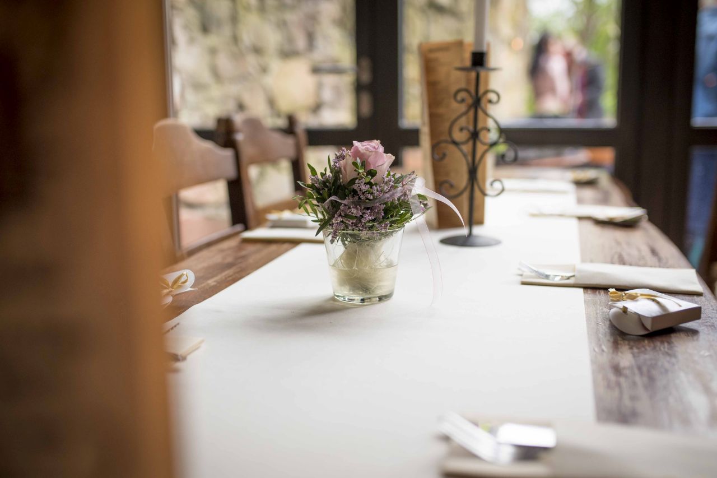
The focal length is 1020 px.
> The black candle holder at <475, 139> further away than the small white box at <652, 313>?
yep
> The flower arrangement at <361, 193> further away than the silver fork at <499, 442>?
yep
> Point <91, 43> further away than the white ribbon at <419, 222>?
nope
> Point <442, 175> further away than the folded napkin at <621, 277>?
yep
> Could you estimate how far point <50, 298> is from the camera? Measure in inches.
28.2in
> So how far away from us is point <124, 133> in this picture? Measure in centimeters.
71.4cm
